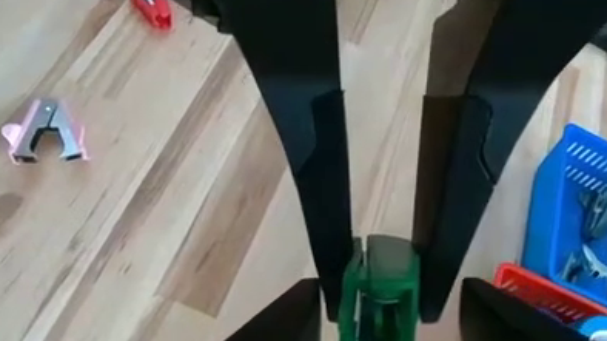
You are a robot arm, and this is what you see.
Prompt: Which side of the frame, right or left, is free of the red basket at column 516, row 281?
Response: left

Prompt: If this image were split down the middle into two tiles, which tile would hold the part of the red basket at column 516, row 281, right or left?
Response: right

